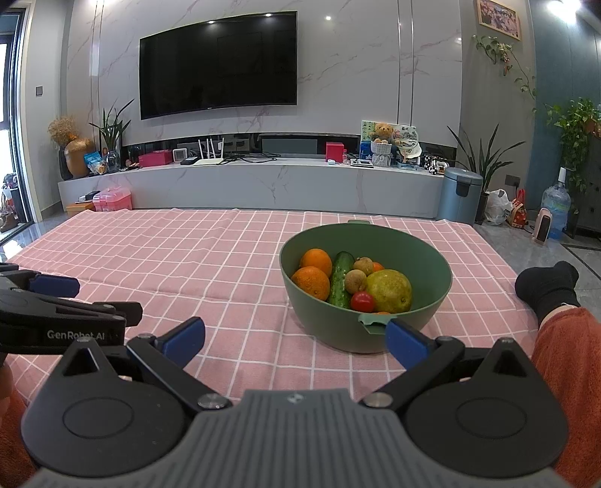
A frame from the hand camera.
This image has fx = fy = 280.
Can you see a small tomato? True or false? True
ok so the surface at <455, 151> and the surface at <199, 257>, which one is further away from the camera in this shot surface at <455, 151>
From this vantage point, how far off is the pink checked cloth at <188, 263> in centimeters? Just the number. 44.7
Of the surface at <419, 197> and the surface at <324, 308>, which one is farther from the camera? surface at <419, 197>
At which pixel can you see the cucumber, and how far away, in centimeters? <340, 279>, 33.2 cm
